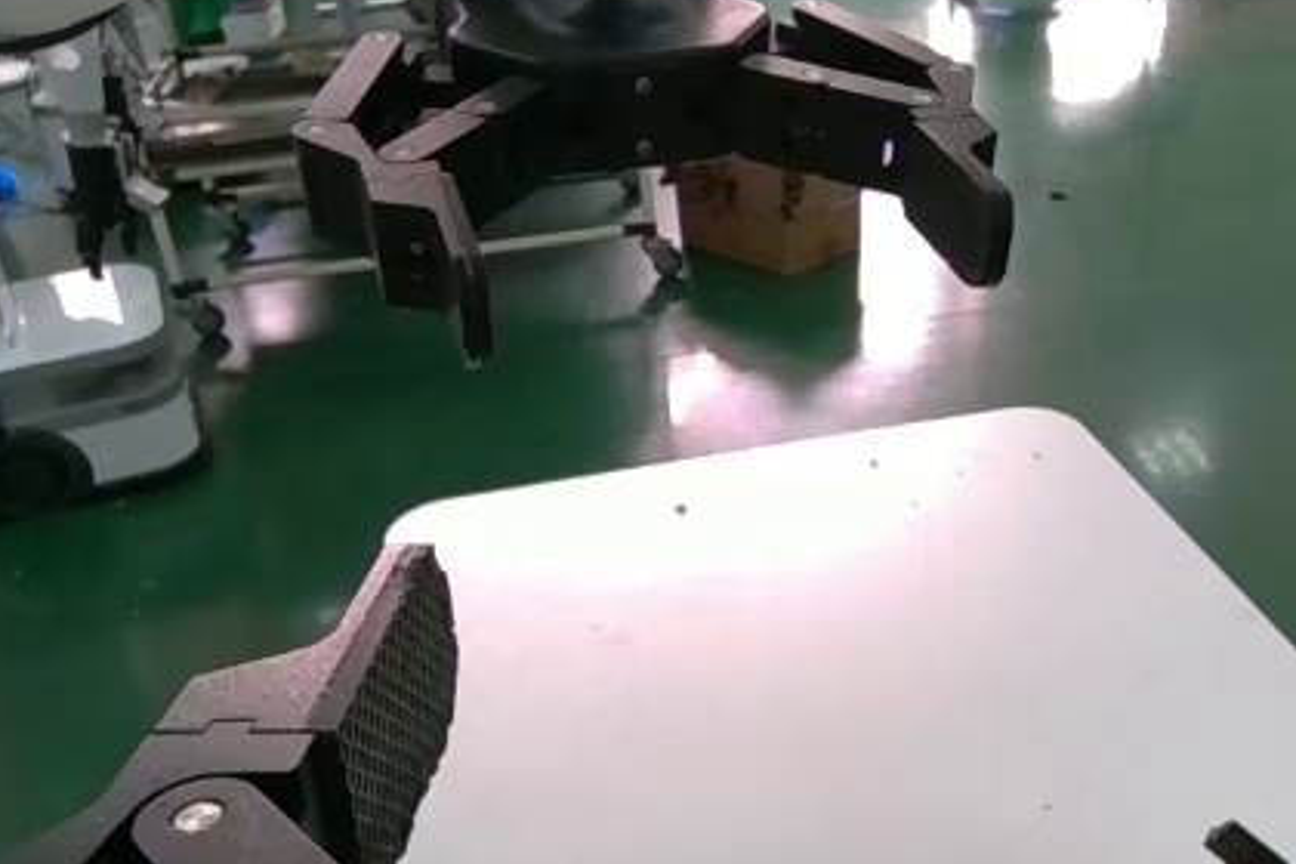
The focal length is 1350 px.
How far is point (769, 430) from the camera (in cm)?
234.4
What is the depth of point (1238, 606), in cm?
85.6
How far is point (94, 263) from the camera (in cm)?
206.0
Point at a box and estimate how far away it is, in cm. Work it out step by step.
Pixel: (766, 217)
Opposite edges: (680, 197), (860, 240)
Size in the image = sqrt((860 - 680)^2 + (240 - 197)^2) = 185 px
Physical size: about 41.8 cm
Distance = focal length * physical size / size in the image = 1350 * 41.8 / 185 = 305.0 cm
